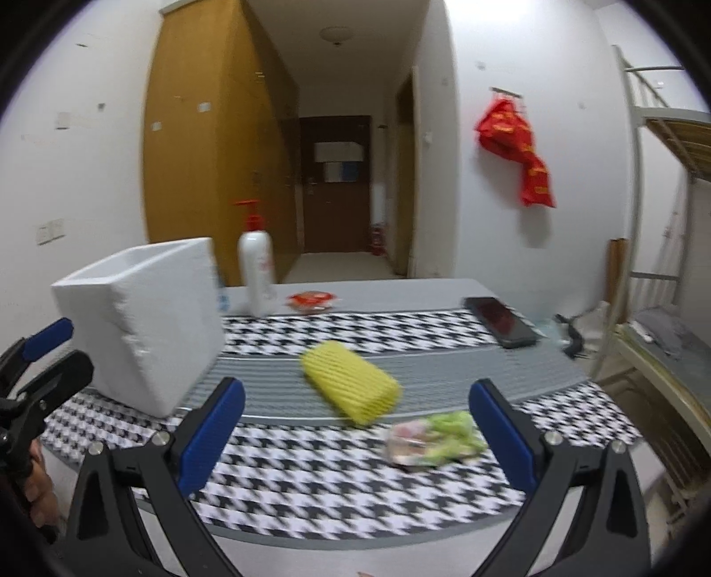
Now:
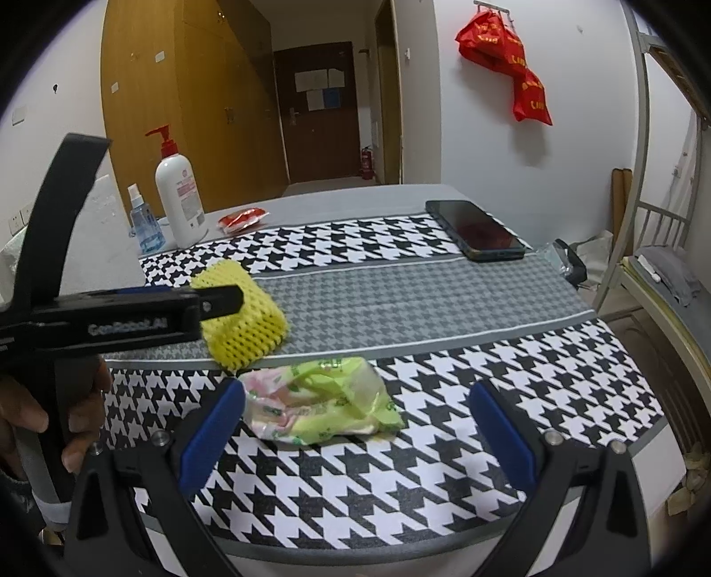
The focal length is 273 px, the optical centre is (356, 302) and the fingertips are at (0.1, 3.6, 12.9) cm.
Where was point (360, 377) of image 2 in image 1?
[468, 421]
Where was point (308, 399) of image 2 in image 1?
[436, 437]
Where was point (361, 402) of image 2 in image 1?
[468, 435]
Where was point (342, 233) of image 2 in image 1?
[405, 324]
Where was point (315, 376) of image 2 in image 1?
[445, 422]
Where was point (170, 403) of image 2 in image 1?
[307, 451]
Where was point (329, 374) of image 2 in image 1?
[452, 421]
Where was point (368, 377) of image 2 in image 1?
[468, 422]
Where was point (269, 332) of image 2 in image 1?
[390, 399]
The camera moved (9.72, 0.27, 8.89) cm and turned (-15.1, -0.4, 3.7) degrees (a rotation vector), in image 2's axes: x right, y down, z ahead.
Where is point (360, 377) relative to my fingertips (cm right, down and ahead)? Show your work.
Match in image 1: (468, 421)
Lens distortion: too large to triangulate
Depth ≈ 12.6 cm
Right of the camera = (x - centre x) * depth / focal length = (360 - 356) * 12.6 / 273 = 0.2 cm
Down from the camera = (y - centre y) * depth / focal length = (377 - 302) * 12.6 / 273 = 3.5 cm
Offset = (right, down, depth) - fingertips = (0.2, 3.5, 12.6) - (0.1, 3.6, 12.9) = (0.1, -0.1, -0.3) cm
Between the fingers? yes
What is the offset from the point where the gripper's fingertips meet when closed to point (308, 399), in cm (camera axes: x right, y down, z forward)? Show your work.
Match in image 1: (436, 437)
Lens distortion: too large to triangulate
Depth ≈ 12.8 cm
Right of the camera ≈ -2.4 cm
Down from the camera ≈ 4.8 cm
Offset = (right, down, depth) - fingertips = (-2.4, 4.8, 12.8) - (0.1, 3.6, 12.9) = (-2.5, 1.2, -0.1) cm
Between the fingers? maybe
